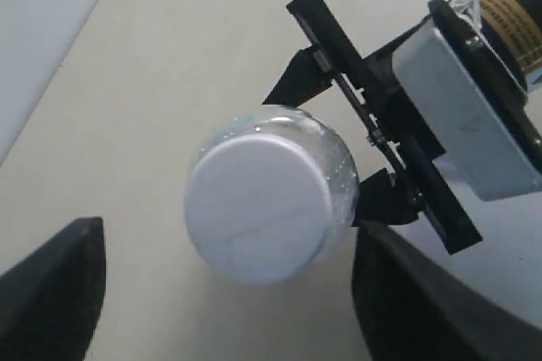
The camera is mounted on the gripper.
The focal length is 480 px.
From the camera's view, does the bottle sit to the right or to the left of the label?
left
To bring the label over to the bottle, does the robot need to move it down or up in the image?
down
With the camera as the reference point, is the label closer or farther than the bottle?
farther
